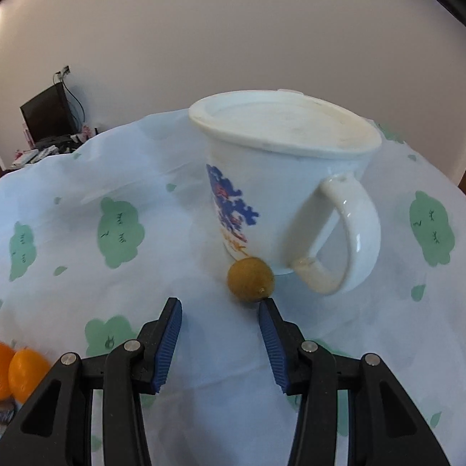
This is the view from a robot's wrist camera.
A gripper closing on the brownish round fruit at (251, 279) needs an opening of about 2.6 centimetres.
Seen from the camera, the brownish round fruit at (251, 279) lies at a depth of 11.7 centimetres.
